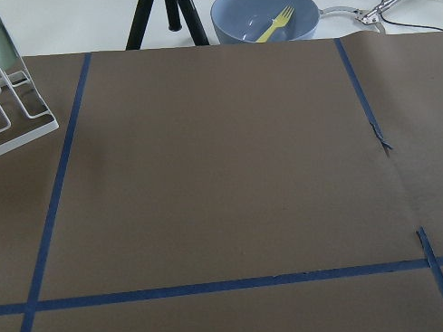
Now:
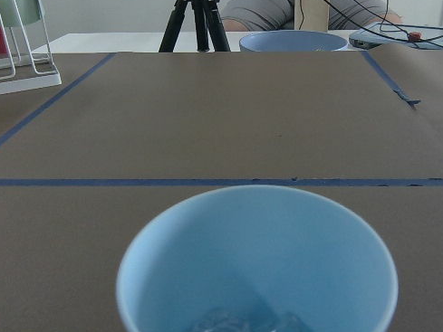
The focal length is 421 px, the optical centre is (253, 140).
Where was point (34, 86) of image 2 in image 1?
[34, 137]
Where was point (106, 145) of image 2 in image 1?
[142, 236]
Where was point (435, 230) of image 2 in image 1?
[405, 324]
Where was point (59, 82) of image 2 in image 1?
[57, 126]
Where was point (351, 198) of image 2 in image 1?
[348, 293]
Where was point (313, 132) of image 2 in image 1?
[310, 199]
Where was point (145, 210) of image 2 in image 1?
[202, 325]
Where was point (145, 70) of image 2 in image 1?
[133, 90]
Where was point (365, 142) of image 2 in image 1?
[352, 212]
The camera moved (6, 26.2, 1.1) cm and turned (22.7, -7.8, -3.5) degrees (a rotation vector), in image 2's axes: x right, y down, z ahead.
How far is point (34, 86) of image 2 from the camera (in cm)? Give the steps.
Same point in image 1: (34, 137)
Lens distortion: small
Corrected for the turn = (34, 137) rotated by (-22.7, 7.8, 3.5) degrees = (86, 295)
Disparity in y = 295 − 86 = 209 px
Pixels from centre = 295 − 140 = 155 px
Depth = (focal length × move down − pixels from centre × move ahead) ÷ disparity = (421 × 26.2 − 155 × 1.1) ÷ 209 = (11030.2 − 170.5) ÷ 209 = 10859.7 ÷ 209 = 52.0 cm
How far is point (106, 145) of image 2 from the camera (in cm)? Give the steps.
Same point in image 1: (142, 236)
Lens distortion: small
Corrected for the turn = (142, 236) rotated by (-22.7, 7.8, 3.5) degrees = (175, 427)
Disparity in y = 427 − 145 = 282 px
Pixels from centre = 427 − 140 = 287 px
Depth = (focal length × move down − pixels from centre × move ahead) ÷ disparity = (421 × 26.2 − 287 × 1.1) ÷ 282 = (11030.2 − 315.7) ÷ 282 = 10714.5 ÷ 282 = 38.0 cm
